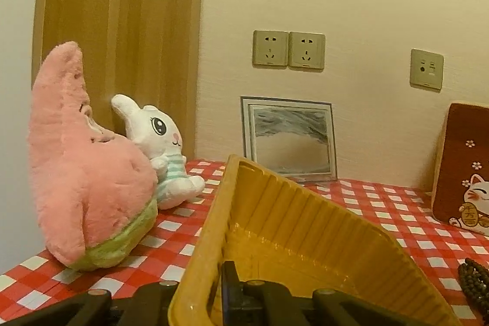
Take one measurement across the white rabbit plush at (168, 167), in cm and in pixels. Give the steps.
Actual size ≈ 15.5 cm
Edge pixels: (141, 106), (184, 201)
Size in the image = √((184 − 141)² + (201 − 106)²) = 104 px
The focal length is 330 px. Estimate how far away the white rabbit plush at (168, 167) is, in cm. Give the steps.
Distance from the camera = focal length × actual size / size in the image = 330 × 15.5 / 104 = 49.2 cm
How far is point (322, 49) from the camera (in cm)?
65.9
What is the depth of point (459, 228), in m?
0.453
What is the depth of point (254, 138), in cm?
60.2
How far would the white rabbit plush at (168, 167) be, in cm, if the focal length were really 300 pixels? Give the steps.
Distance from the camera = focal length × actual size / size in the image = 300 × 15.5 / 104 = 44.7 cm
